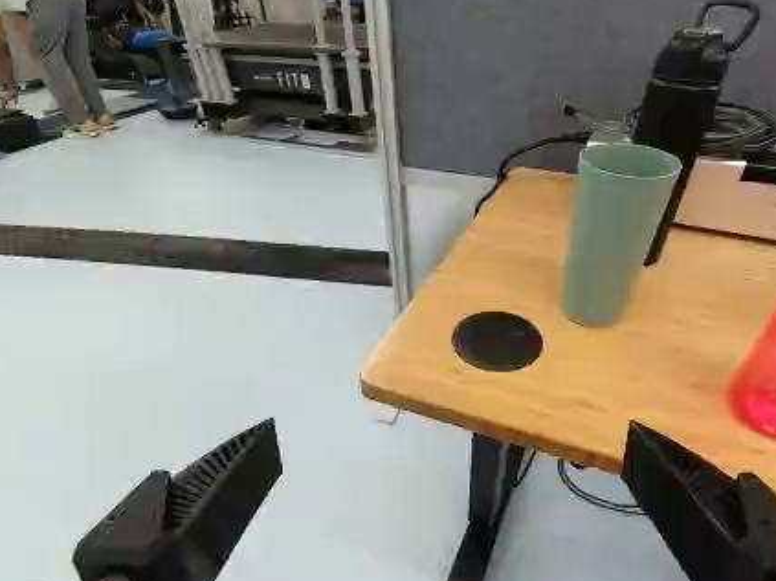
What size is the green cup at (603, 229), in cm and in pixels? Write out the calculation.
True size ≈ 17.8 cm
Edges: (569, 315), (637, 145)
Apparent size = √((637 − 569)² + (315 − 145)²) = 183 px
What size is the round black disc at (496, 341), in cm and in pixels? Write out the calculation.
True size ≈ 9.1 cm
Edges: (454, 341), (542, 341)
Apparent size = 542 − 454 = 88 px
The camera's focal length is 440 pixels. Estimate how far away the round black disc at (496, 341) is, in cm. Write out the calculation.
Distance = focal length × true size / apparent size = 440 × 9.1 / 88 = 45.5 cm
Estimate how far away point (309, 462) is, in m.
1.122
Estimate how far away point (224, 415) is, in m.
1.239
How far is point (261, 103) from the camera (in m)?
2.997
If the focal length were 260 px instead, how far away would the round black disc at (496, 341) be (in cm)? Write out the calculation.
Distance = focal length × true size / apparent size = 260 × 9.1 / 88 = 26.9 cm
